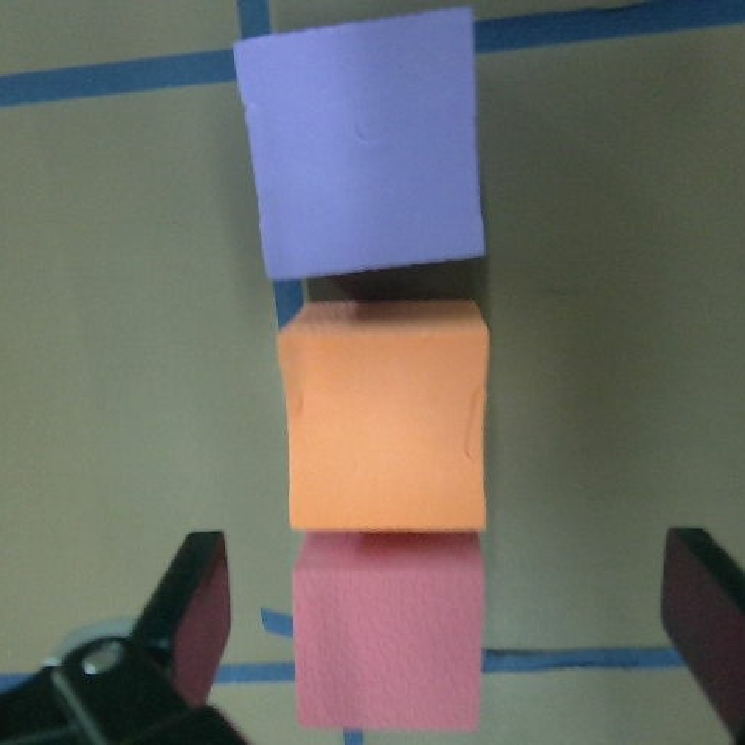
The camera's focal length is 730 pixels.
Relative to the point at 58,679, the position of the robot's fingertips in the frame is higher.
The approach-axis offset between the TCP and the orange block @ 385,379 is 5 cm.
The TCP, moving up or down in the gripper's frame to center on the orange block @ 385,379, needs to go 3 cm up.
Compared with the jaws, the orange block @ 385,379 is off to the left.
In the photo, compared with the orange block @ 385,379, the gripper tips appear lower.
